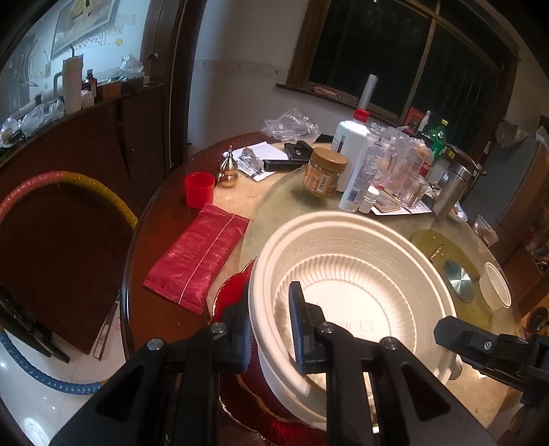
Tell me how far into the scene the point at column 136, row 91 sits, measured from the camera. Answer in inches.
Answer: The camera is 28.6 inches from the point at column 136, row 91.
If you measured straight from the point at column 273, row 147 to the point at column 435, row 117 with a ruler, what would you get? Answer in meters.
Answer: 1.591 meters
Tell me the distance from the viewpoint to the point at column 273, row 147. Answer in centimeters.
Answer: 57.2 centimeters from the camera.
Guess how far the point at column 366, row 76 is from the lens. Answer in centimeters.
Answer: I'd say 113.6 centimeters.
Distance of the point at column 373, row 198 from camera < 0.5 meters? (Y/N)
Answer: Y
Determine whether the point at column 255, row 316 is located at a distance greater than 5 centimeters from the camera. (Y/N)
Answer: Y
